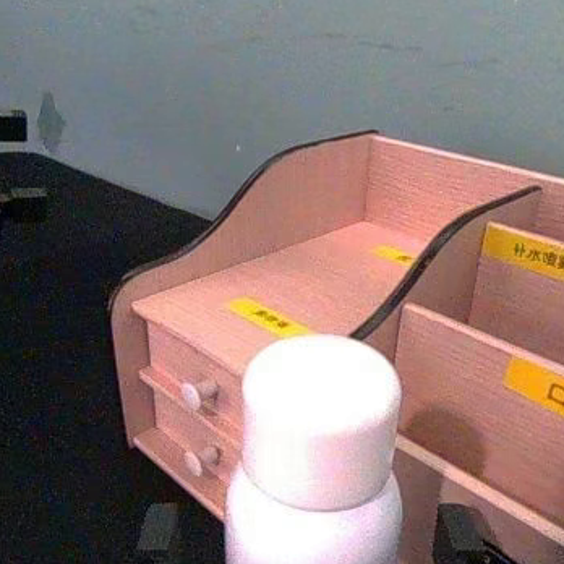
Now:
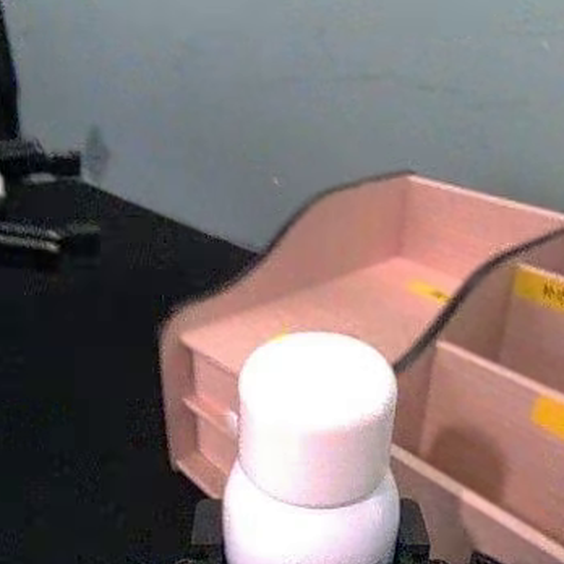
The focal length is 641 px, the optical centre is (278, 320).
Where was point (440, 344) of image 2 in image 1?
[407, 307]
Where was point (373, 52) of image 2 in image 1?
[336, 8]
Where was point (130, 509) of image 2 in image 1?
[84, 489]
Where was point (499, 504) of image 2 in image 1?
[470, 472]
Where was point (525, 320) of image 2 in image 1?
[495, 280]
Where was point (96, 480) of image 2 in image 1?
[47, 459]
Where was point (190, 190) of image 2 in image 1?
[149, 159]
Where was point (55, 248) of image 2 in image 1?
out of view
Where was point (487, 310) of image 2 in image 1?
[455, 270]
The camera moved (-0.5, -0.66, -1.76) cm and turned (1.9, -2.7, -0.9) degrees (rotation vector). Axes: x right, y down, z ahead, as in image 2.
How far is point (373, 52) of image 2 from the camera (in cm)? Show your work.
Same point in image 1: (336, 8)
Lens distortion: small
With the camera's turn undone = (336, 8) rotated by (-1.9, 2.7, 0.9) degrees = (370, 33)
Shift in y = 33 - 52 = -19 px
Pixels from centre = 33 - 320 = -287 px
Depth = (focal length · move down - pixels from centre · move ahead) / shift = (641 · (-0.66) - (-287) · (-1.76)) / (-19) = (-423.06 - 505.12) / (-19) = -928.18 / (-19) = 48.9 cm
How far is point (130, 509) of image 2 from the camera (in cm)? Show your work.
Same point in image 1: (84, 489)
Lens distortion: small
With the camera's turn undone = (84, 489) rotated by (-1.9, 2.7, 0.9) degrees = (112, 507)
Shift in x = 112 - 130 = -18 px
Pixels from centre = 112 - 278 = -166 px
Depth = (focal length · move right - pixels from centre · move ahead) / shift = (641 · (-0.5) - (-166) · (-1.76)) / (-18) = (-320.5 - 292.16) / (-18) = -612.66 / (-18) = 34.0 cm
